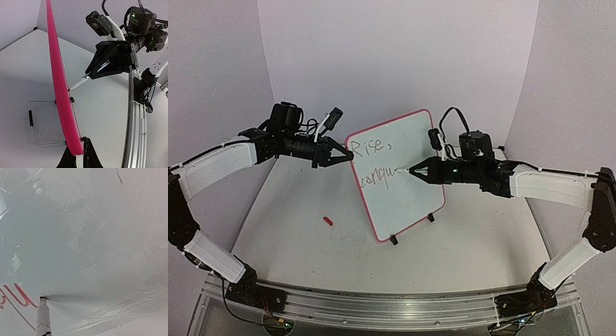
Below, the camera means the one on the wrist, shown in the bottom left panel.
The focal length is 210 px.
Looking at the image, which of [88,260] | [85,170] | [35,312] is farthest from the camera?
[35,312]

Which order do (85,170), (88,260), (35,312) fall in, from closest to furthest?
(85,170)
(88,260)
(35,312)

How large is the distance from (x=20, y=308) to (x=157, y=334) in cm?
10.7

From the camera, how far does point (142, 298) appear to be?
11.7cm

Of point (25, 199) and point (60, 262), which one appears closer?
point (25, 199)

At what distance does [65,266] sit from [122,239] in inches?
1.48

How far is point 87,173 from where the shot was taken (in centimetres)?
8.1

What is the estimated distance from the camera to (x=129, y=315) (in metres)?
0.129

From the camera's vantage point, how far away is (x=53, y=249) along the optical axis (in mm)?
110

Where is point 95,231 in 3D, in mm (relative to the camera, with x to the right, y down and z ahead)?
(5, -10, 98)

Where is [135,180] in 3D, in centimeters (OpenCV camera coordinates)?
(2.1, -2.8, 7.8)

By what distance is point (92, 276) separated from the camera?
0.116 metres

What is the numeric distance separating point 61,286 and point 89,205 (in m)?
0.059

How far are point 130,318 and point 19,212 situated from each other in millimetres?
95

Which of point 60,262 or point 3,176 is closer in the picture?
point 3,176

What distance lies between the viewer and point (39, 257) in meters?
0.117

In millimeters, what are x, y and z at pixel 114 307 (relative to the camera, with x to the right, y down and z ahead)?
(20, 35, 128)

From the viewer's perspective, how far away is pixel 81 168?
80mm

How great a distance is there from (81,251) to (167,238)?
44 mm

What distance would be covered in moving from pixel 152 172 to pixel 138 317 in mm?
90

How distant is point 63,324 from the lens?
0.154m

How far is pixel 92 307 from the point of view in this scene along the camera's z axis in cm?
13.2

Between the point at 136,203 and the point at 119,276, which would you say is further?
the point at 119,276
